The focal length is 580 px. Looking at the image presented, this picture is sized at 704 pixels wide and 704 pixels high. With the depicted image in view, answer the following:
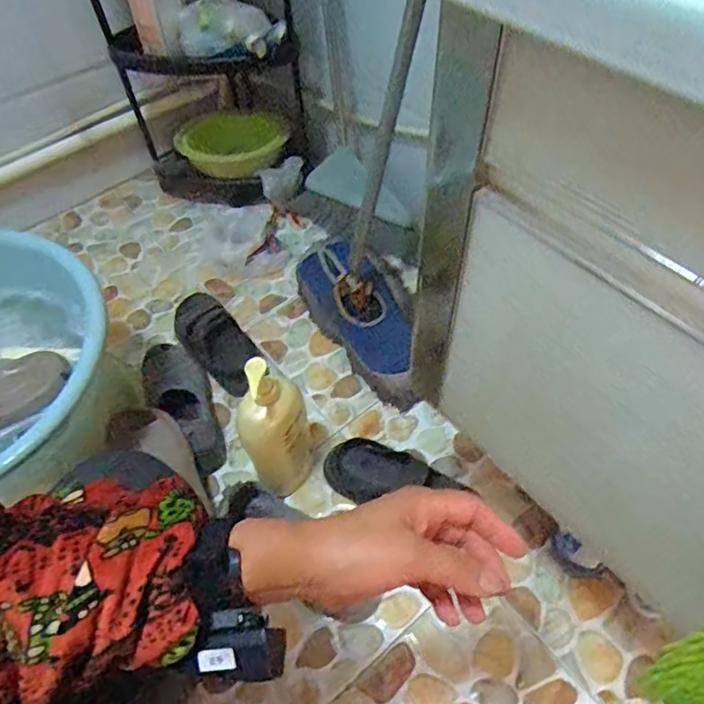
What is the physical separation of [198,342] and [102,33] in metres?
0.58

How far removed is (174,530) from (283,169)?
3.475ft

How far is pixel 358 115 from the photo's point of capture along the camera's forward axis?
45.14 inches

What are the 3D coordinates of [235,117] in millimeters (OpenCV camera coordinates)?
(-274, -551, 1357)

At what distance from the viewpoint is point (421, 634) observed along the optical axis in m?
0.81

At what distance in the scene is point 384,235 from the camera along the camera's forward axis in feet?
3.52

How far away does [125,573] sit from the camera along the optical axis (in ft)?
1.11

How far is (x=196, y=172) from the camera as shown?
1292mm

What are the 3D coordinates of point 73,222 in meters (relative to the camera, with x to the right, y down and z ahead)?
(-0.649, -0.303, 1.344)

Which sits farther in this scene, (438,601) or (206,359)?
(206,359)

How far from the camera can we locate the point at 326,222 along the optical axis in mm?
1283

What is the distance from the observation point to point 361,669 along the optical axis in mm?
784

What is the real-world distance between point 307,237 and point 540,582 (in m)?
0.83

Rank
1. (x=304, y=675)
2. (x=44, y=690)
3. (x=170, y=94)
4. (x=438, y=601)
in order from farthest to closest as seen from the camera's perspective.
(x=170, y=94), (x=304, y=675), (x=438, y=601), (x=44, y=690)

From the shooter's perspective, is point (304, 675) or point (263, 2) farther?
point (263, 2)

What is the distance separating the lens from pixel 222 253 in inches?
48.10

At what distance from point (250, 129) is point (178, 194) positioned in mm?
237

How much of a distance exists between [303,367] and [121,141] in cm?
71.0

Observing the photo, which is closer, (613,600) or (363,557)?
(363,557)

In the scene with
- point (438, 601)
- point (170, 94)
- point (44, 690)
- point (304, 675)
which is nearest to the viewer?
point (44, 690)

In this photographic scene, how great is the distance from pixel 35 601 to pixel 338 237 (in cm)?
97.9

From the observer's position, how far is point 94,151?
130.7 centimetres

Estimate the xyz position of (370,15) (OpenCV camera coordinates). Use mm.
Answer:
(34, -615, 1052)
